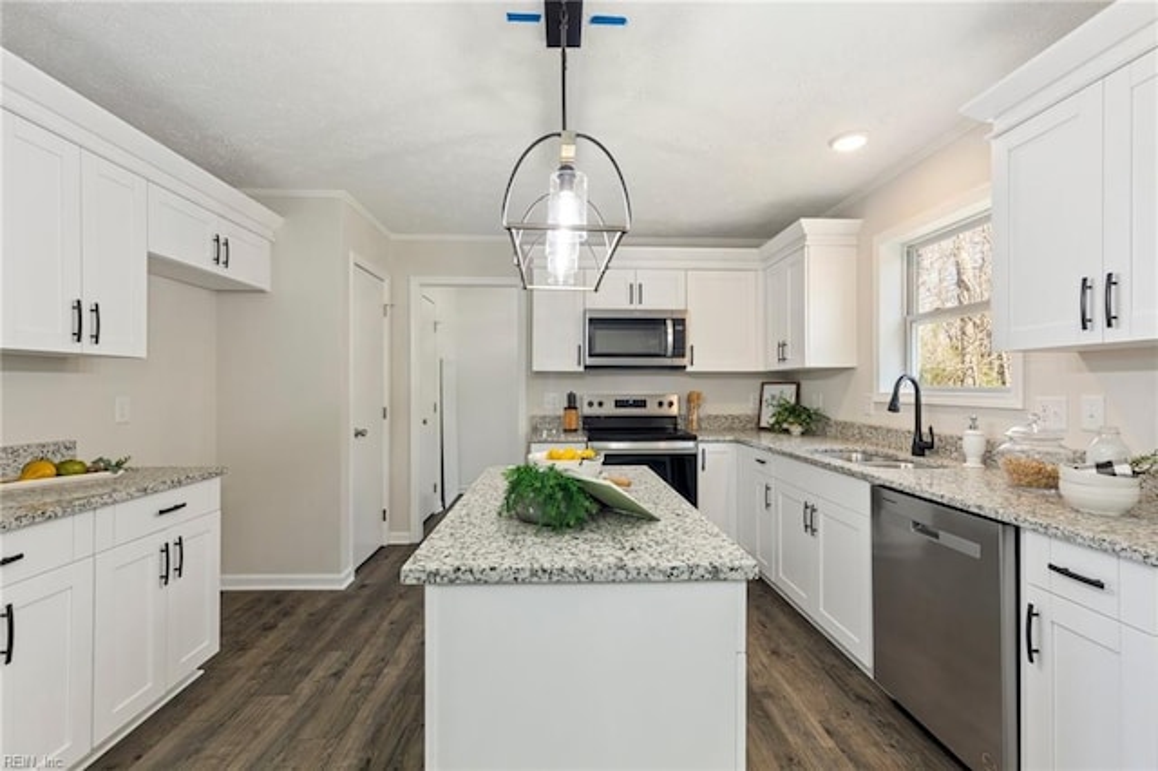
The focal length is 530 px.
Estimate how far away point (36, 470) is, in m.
1.954
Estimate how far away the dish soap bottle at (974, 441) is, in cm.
227.7
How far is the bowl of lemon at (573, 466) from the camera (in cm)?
173.8
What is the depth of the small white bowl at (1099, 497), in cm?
145.2
